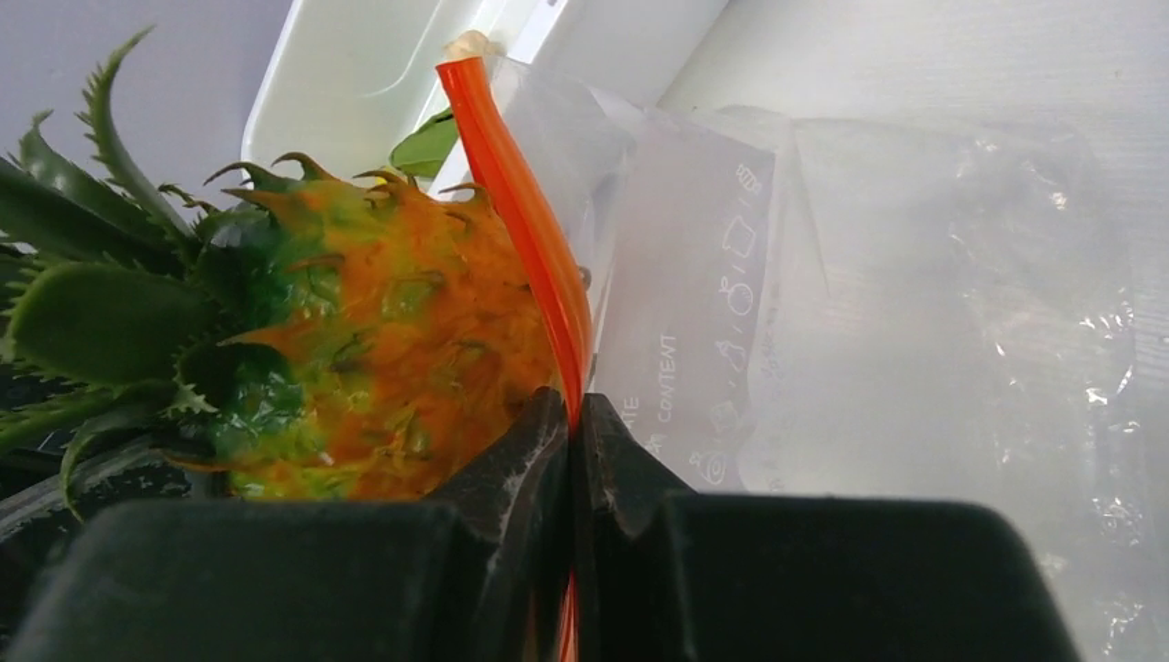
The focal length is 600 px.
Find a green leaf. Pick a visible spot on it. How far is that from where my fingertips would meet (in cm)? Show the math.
Where the fingertips would meet: at (569, 401), depth ≈ 14.9 cm
Green leaf: at (108, 320), depth ≈ 10.5 cm
Forward = object depth - fingertip depth = 10.5 - 14.9 = -4.4 cm
Right of the fingertips ≈ -8.2 cm
Down from the fingertips ≈ -2.0 cm
Distance = sqrt(forward^2 + right^2 + down^2) = sqrt((-4.4)^2 + (-8.2)^2 + (-2.0)^2) = 9.5 cm
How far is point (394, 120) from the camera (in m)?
0.620
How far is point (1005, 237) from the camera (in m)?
0.284
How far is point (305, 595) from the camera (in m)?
0.031
